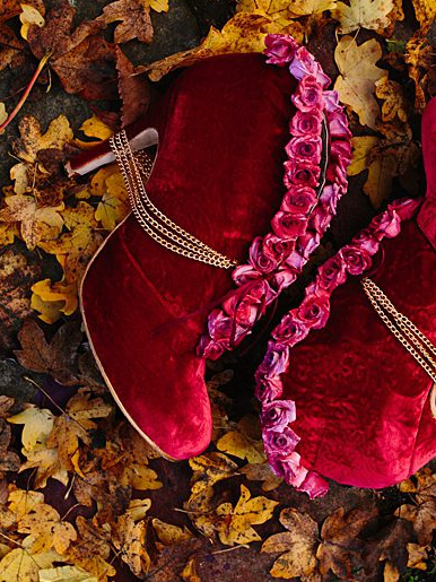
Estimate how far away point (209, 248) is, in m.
0.916
